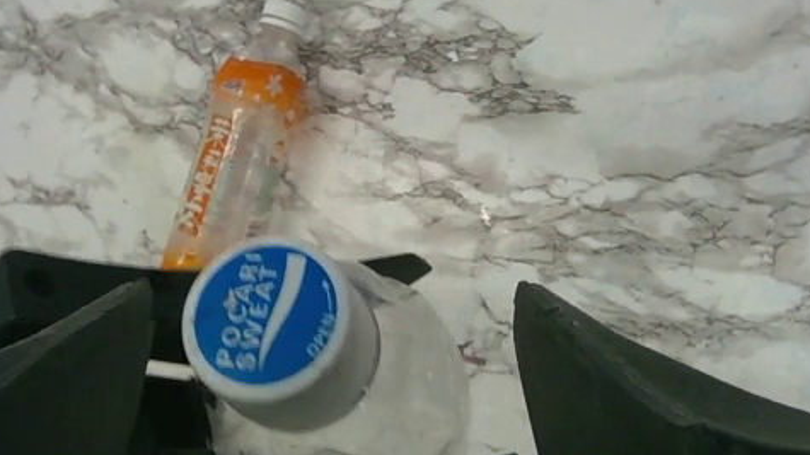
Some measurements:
1. If both were identical tools, which would look smaller to this wrist camera, the bottle at (258, 91) or the cap at (280, 334)?
The bottle
2. Pulled directly away from the camera, would the cap at (280, 334) lead the way ahead of the bottle at (258, 91)?
No
